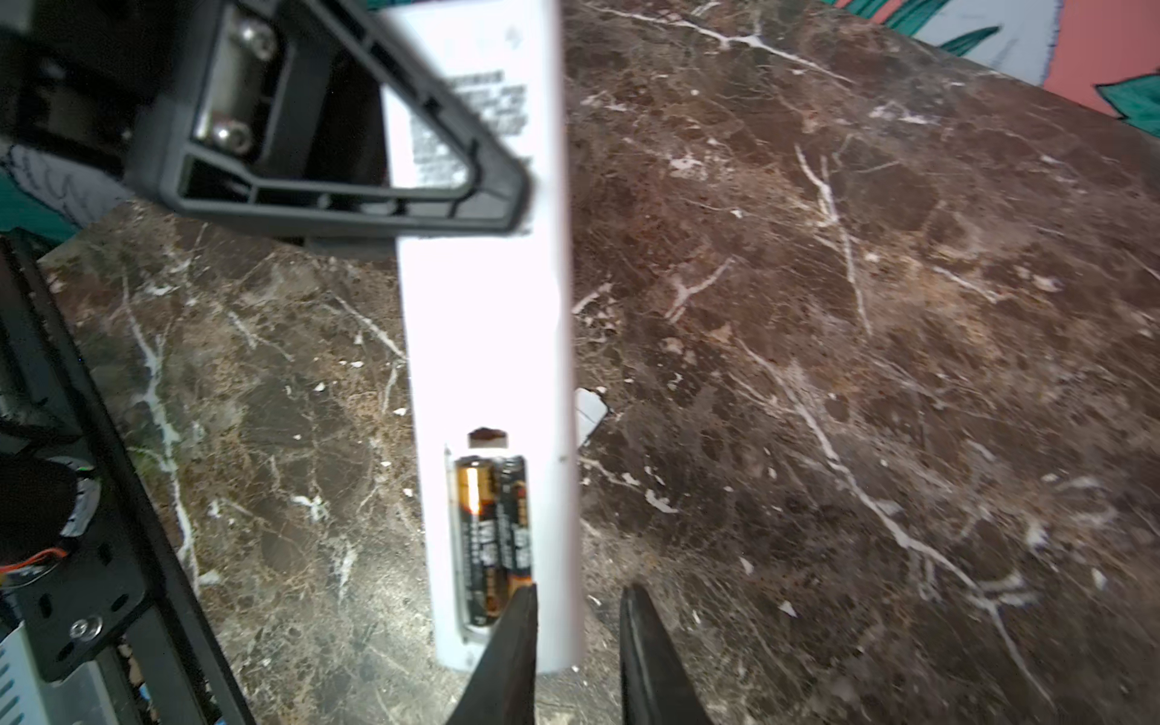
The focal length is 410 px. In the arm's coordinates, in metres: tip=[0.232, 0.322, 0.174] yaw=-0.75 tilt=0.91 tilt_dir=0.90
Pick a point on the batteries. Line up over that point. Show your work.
Batteries: pixel (493, 533)
Where the gripper would land: (582, 601)
Error right in the image ≈ -0.025 m
Error up in the image ≈ 0.016 m
Image right, in the arm's axes = (cos(yaw), sin(yaw)) = (cos(-0.75), sin(-0.75)) = (0.732, -0.682)
Image up, in the arm's axes = (-sin(yaw), cos(yaw)) = (0.682, 0.732)
Move = error right · image right + error up · image up = -0.025 · (0.732, -0.682) + 0.016 · (0.682, 0.732) = (-0.007, 0.029) m
Goal = tip + move = (0.232, 0.322) + (-0.007, 0.029) = (0.225, 0.351) m
Distance to move = √((-0.007)² + 0.029²) = 0.030 m
Lined up before the move (within 0.02 m)? 0.030 ≥ 0.02, so no
